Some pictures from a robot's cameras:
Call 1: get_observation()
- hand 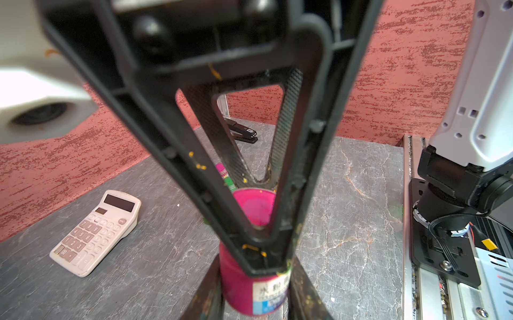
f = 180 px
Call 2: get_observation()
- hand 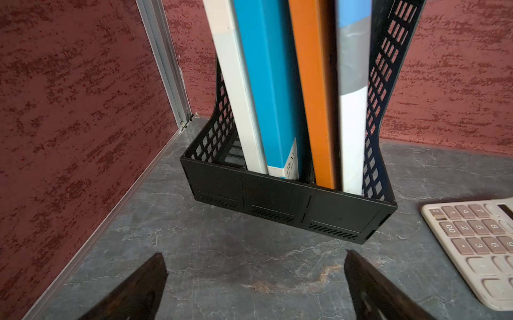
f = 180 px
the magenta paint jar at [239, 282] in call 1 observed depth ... 6.8 centimetres.
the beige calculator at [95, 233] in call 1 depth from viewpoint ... 35.9 centimetres.
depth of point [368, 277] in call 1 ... 26.8 centimetres.
